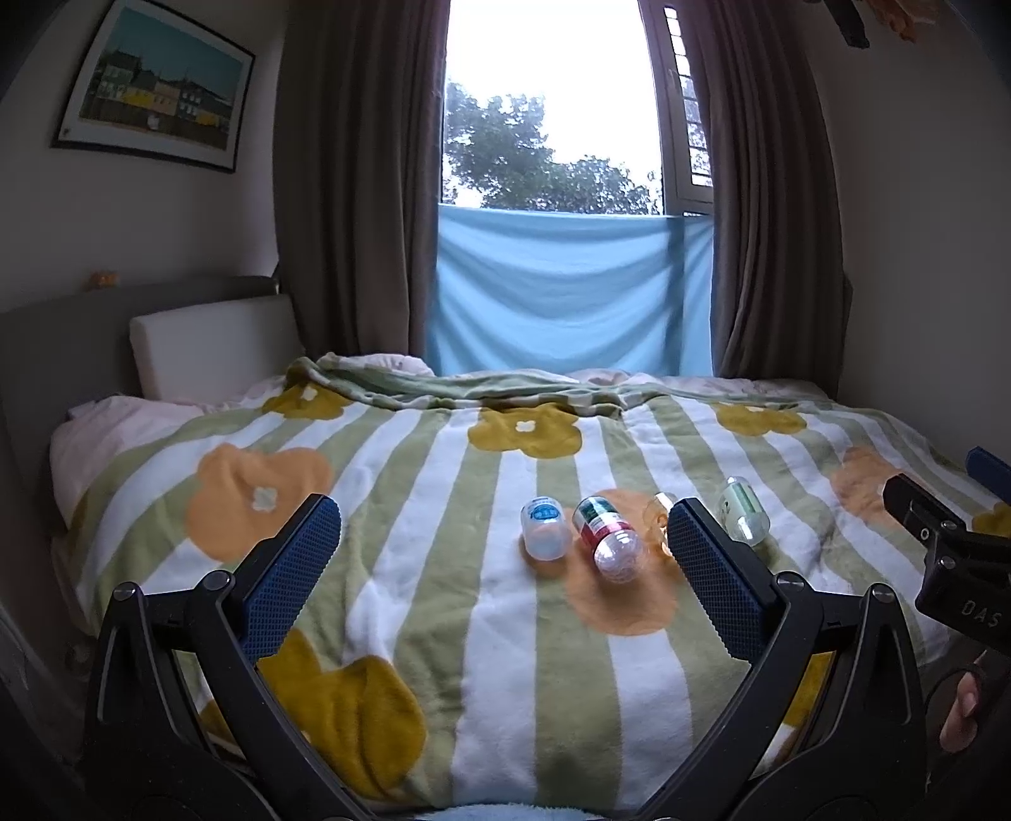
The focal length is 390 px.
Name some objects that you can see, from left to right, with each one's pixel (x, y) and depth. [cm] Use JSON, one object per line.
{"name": "white pillow", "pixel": [210, 353], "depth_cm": 80.7}
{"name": "brown curtain", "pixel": [357, 151], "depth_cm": 103.9}
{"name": "white pillow", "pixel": [405, 364], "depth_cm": 106.2}
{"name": "striped floral blanket", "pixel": [431, 661], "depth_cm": 30.4}
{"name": "clear plastic bottle", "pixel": [546, 535], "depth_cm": 45.3}
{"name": "light blue cloth", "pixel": [557, 293], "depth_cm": 136.5}
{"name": "clear plastic bottle", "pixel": [617, 550], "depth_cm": 40.8}
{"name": "clear plastic bottle", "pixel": [741, 514], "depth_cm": 43.5}
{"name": "brown curtain", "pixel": [780, 287], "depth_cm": 109.7}

